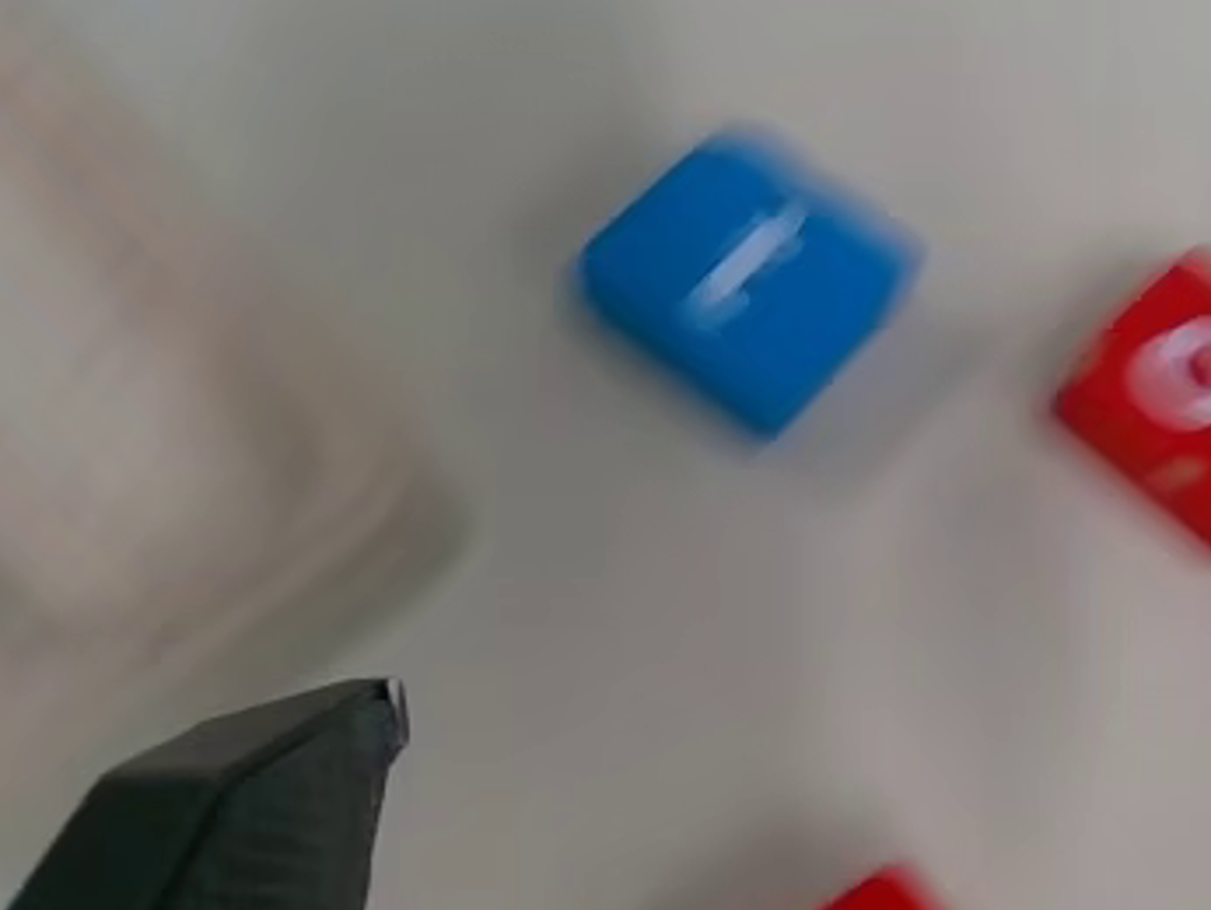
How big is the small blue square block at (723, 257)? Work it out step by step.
True span ≈ 3.3 cm
Edges: (643, 197), (850, 352)
Span in the image = √((850 − 643)² + (352 − 197)²) = 259 px
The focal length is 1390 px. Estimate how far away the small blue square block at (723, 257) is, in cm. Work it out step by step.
Distance = focal length × true span / span in the image = 1390 × 3.3 / 259 = 17.7 cm
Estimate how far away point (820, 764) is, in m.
0.153
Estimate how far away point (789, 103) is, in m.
0.191
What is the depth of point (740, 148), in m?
0.178
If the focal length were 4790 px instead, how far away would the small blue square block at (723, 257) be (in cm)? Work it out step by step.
Distance = focal length × true span / span in the image = 4790 × 3.3 / 259 = 61.0 cm
